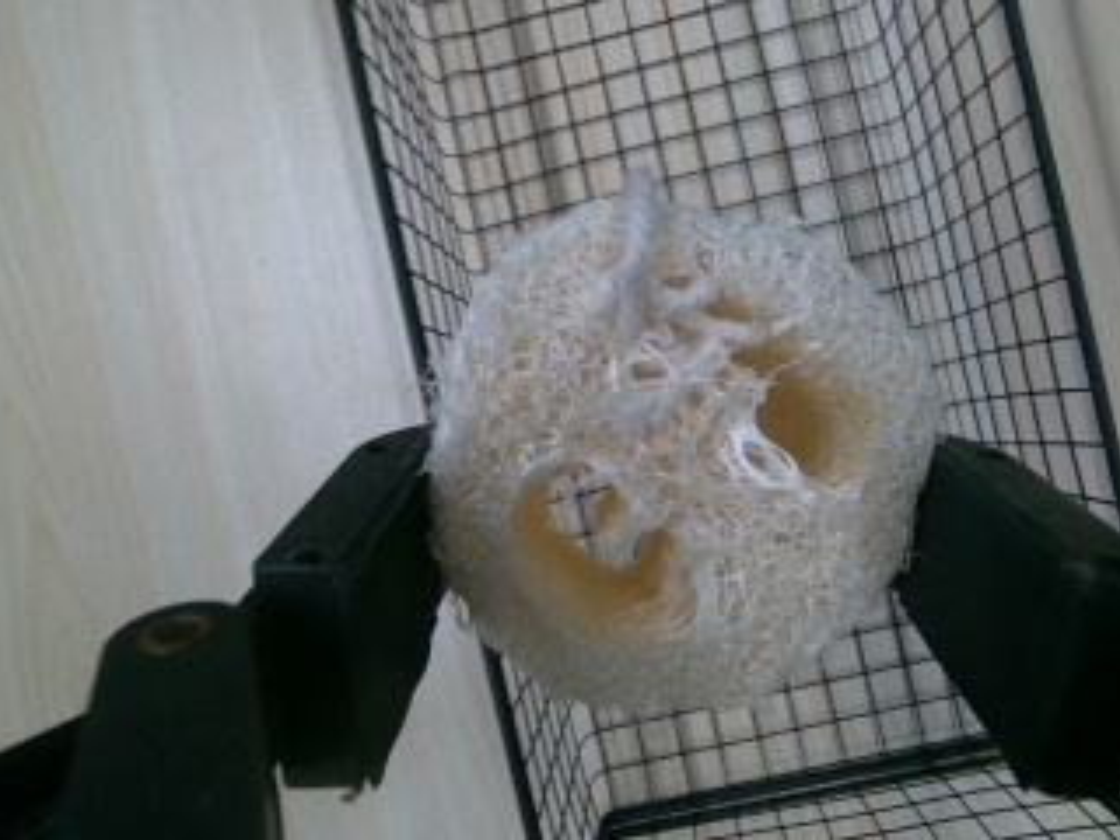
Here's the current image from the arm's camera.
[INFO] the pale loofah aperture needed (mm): 53
